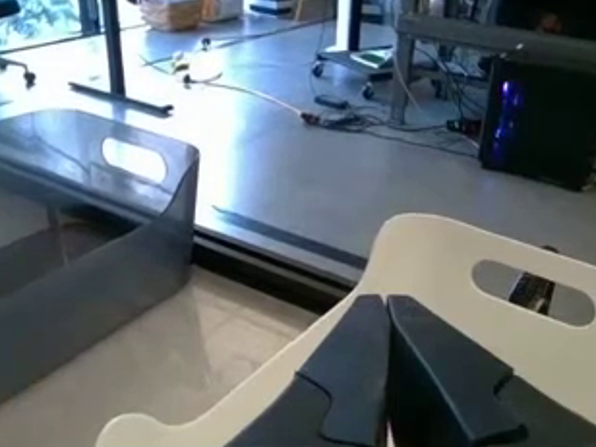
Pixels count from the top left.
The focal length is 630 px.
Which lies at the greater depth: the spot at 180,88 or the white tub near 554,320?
the spot at 180,88

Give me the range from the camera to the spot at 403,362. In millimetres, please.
approx. 83 millimetres

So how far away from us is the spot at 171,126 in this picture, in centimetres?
approx. 312.2 centimetres

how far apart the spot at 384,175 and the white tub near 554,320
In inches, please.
approx. 95.7 inches

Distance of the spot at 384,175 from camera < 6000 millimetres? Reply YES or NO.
YES

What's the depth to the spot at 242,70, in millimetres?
approx. 4019 millimetres

